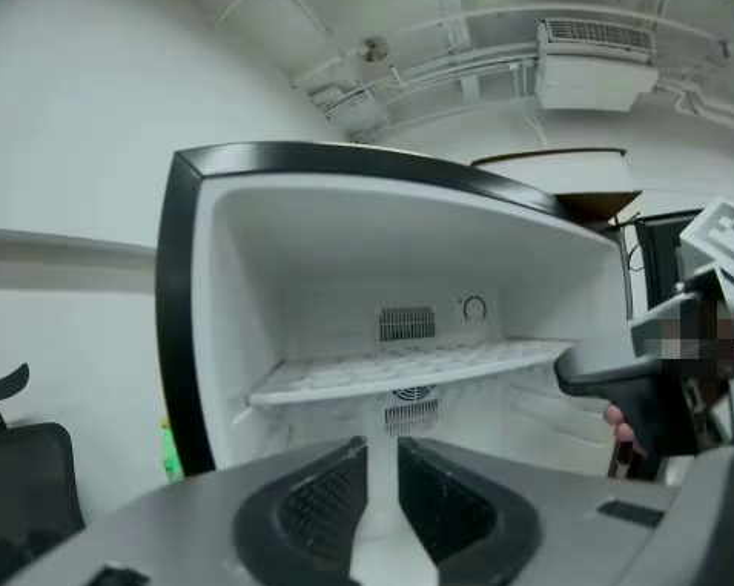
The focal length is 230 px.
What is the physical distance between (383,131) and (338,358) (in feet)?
8.43

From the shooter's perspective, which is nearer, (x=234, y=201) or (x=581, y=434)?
(x=234, y=201)

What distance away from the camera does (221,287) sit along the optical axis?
114 millimetres

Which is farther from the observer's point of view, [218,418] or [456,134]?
[456,134]

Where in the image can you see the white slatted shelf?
(418, 370)

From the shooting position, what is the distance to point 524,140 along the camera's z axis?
161.0 centimetres

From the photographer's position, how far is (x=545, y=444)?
0.24 metres

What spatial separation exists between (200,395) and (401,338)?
0.27 metres

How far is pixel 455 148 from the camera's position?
6.267ft

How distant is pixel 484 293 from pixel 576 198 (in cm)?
22.9

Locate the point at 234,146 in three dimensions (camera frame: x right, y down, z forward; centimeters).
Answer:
(-7.0, -7.9, 10.6)

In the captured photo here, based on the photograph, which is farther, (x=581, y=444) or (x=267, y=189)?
(x=581, y=444)

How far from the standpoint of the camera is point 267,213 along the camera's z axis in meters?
0.13

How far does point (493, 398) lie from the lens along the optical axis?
339mm

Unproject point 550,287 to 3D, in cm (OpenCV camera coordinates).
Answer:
(25.6, -1.4, 27.1)

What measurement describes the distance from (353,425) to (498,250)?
0.29 meters

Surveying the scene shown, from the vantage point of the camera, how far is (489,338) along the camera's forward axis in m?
0.36

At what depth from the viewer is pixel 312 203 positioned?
0.12 meters
